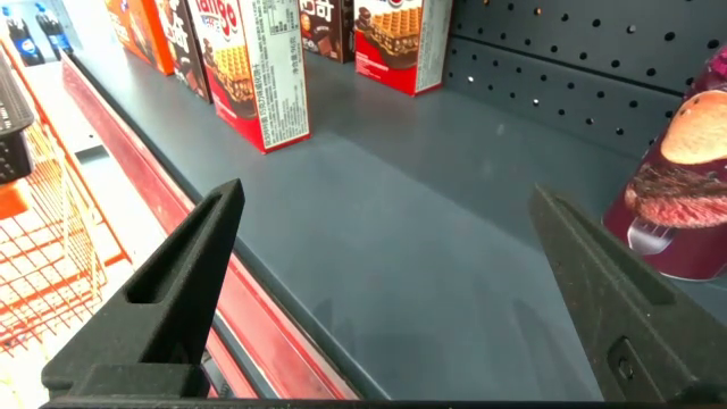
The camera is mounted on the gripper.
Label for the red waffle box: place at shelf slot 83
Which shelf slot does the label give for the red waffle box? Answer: Slot 83
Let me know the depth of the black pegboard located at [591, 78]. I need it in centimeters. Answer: 33.5 centimetres
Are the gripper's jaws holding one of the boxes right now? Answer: No, there is nothing between the gripper's jaws.
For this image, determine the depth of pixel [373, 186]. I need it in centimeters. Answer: 29.8 centimetres
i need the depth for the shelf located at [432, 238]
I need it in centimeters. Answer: 25.7 centimetres
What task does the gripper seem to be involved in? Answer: It seems to be picking up or stocking packaged goods on a store shelf.
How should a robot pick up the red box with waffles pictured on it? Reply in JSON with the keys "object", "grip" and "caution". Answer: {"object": "red box with waffles pictured on it", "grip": "hold it gently by two opposite sides", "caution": "avoid squeezing hard enough to crush the cardboard or knocking over nearby boxes"}
